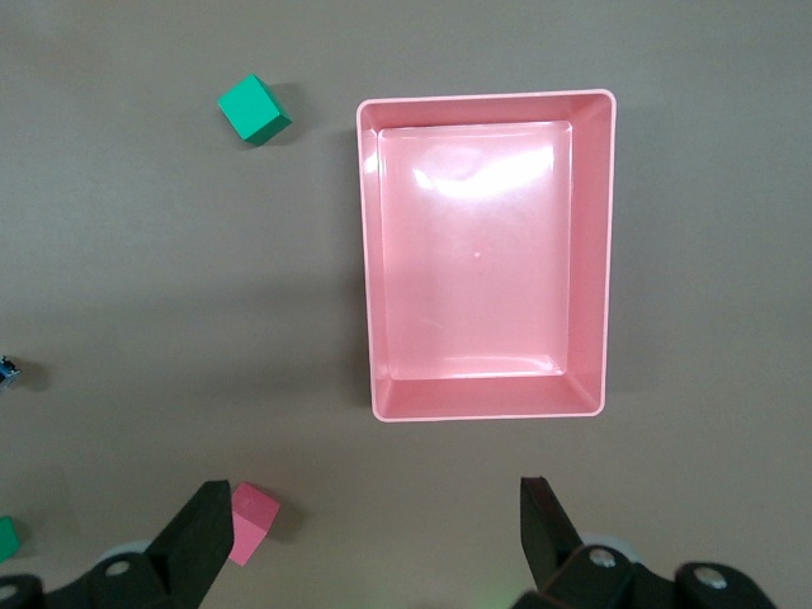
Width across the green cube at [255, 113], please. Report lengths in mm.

I'd estimate 52 millimetres.

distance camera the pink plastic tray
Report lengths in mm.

About 559 millimetres from the camera.

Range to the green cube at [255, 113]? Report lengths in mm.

Roughly 503 millimetres from the viewpoint.

